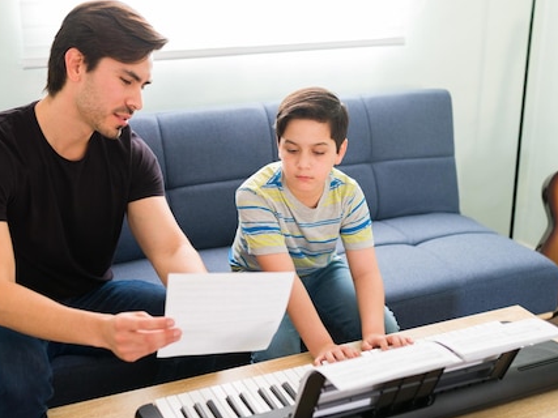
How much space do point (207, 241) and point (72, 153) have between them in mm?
854

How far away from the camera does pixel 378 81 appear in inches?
123

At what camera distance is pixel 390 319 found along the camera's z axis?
2025mm

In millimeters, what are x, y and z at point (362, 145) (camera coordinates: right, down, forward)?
(307, -233, 2851)

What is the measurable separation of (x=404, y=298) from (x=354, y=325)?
0.36 metres

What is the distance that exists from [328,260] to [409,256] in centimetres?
51

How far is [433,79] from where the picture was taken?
3253mm

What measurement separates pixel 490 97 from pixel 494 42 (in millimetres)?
235

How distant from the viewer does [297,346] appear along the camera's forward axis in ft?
6.44

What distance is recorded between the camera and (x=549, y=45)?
338 centimetres

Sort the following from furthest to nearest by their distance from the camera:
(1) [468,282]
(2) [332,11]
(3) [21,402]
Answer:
(2) [332,11]
(1) [468,282]
(3) [21,402]

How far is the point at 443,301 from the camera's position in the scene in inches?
95.0

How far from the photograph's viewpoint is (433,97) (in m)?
3.00

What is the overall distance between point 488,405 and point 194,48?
1697 mm

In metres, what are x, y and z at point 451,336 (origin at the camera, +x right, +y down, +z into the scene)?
(0.32, 0.24, 1.44)

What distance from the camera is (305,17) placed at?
2904mm

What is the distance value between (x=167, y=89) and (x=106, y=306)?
3.48ft

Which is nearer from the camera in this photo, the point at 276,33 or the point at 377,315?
the point at 377,315

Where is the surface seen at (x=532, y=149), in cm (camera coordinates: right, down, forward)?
(115, -27, 356)

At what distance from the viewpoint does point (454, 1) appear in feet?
10.5

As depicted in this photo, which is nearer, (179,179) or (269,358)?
(269,358)

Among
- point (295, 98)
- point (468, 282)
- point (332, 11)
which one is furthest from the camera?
point (332, 11)

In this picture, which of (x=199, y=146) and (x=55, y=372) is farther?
(x=199, y=146)
